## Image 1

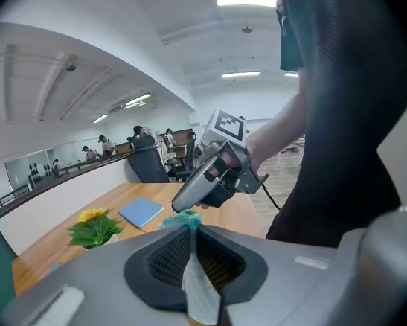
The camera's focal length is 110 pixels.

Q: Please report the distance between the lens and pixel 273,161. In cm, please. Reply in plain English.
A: I'd say 329.7 centimeters.
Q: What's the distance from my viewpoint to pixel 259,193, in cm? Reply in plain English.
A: Its depth is about 182.2 centimeters.
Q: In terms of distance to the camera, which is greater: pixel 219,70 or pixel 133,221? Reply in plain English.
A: Pixel 219,70 lies farther out.
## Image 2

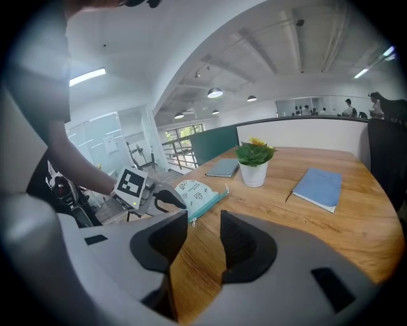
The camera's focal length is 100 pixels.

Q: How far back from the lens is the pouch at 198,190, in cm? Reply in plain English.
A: I'd estimate 33.9 centimeters.
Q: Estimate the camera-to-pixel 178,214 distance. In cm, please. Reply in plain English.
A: 9.5 centimeters, roughly.
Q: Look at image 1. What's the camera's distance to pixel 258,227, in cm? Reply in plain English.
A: About 33.3 centimeters from the camera.
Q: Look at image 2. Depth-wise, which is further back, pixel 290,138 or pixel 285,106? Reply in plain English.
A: Probably pixel 285,106.
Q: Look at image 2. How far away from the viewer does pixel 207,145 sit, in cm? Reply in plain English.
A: Somewhere near 119.9 centimeters.
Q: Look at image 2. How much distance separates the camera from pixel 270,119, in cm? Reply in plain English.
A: The depth is 62.2 centimeters.
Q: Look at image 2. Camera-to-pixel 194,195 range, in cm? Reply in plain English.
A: 32.3 centimeters or so.
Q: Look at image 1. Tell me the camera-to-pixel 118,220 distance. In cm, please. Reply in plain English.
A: Roughly 40.1 centimeters from the viewpoint.
